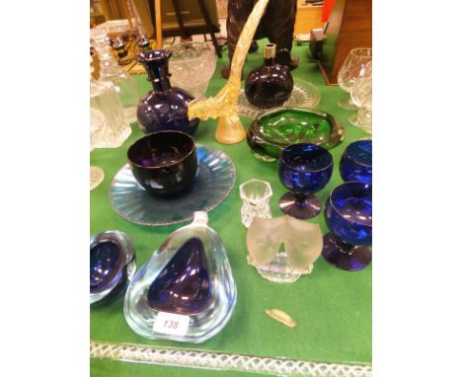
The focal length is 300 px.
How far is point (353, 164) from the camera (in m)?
0.494
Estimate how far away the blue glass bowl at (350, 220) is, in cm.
43.4
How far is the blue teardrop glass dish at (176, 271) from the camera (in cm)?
38.1
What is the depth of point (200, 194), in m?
0.502
